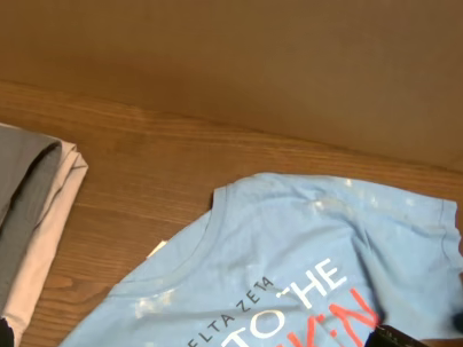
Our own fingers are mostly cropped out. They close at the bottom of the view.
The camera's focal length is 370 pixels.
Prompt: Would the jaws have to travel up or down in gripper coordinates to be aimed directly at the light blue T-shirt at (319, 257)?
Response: down

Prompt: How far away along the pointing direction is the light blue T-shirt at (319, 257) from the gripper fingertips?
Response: approximately 305 mm

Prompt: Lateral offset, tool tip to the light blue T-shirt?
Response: 153 mm right

